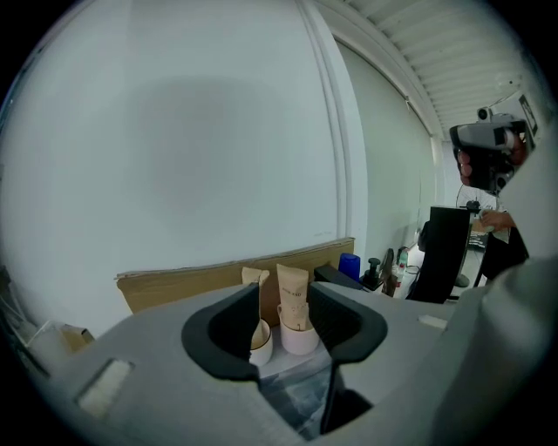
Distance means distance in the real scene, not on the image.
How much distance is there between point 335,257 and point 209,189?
1.147 feet

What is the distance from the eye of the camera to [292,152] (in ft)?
0.994

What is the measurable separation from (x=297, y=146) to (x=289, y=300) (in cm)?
33.8

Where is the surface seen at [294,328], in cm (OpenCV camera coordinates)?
(2.6, 20.6, 20.7)

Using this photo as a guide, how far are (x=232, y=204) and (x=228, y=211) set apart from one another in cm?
1.6

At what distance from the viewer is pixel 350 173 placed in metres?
0.355

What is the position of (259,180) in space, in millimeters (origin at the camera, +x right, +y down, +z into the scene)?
(-46, -88, 279)

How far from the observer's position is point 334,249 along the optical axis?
33.6 centimetres

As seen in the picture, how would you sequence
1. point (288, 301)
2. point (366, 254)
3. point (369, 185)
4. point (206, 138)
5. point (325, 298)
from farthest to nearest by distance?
point (366, 254) → point (369, 185) → point (206, 138) → point (288, 301) → point (325, 298)

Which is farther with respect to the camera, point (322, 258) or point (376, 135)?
point (376, 135)

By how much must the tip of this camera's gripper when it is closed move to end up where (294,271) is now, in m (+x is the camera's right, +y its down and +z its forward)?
(0.012, 0.022, 0.076)

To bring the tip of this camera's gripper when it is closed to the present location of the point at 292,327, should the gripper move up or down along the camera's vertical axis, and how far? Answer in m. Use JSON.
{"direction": "down", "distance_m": 0.149}

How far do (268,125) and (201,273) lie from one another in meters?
0.356

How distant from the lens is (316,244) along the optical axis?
14.24 inches

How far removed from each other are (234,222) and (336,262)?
28.8cm

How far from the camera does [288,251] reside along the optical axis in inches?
11.94

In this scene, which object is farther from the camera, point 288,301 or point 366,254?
point 366,254

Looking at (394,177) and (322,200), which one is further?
(394,177)

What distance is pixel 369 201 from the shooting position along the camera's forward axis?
0.699 meters

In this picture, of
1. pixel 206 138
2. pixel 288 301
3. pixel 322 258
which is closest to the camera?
pixel 288 301

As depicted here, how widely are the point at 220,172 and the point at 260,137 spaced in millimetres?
121

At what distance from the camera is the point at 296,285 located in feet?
0.590

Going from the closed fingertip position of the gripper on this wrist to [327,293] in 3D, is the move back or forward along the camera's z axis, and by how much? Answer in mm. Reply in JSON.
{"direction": "back", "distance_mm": 37}

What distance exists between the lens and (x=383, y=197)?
769mm

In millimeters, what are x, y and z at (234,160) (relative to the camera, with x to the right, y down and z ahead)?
(-95, -125, 253)

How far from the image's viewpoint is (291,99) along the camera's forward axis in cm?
28.3

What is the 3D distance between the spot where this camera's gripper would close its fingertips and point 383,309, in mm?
77
